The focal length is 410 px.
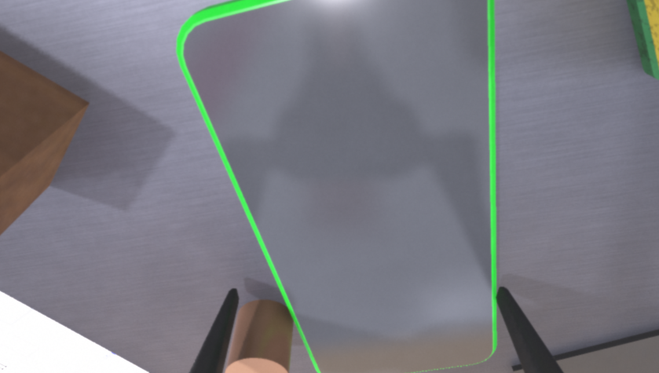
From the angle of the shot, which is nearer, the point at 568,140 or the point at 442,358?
the point at 568,140

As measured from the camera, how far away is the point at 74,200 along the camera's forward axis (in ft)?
0.42

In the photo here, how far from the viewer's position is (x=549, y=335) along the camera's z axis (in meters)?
0.17

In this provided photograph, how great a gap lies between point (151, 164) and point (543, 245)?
0.427 feet

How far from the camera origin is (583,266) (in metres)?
0.15

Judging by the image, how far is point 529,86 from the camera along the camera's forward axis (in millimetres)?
108

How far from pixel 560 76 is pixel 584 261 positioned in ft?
0.24

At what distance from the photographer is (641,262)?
14.5 cm

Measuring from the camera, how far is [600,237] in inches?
5.44

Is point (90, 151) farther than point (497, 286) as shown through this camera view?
No

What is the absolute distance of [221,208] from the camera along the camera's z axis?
5.13 inches

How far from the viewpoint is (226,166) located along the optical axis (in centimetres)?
11.3

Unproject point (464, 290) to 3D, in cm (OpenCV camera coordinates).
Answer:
(4.6, 3.6, 14.0)

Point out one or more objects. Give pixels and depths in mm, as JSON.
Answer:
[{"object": "cylinder", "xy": [261, 340], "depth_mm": 140}, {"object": "phone", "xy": [362, 167], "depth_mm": 112}]

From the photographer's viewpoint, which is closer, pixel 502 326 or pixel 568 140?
pixel 568 140

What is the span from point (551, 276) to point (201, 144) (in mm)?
129

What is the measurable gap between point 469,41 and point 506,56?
0.054 ft

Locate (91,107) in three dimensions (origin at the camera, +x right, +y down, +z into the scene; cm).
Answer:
(-6.4, -2.1, 11.1)
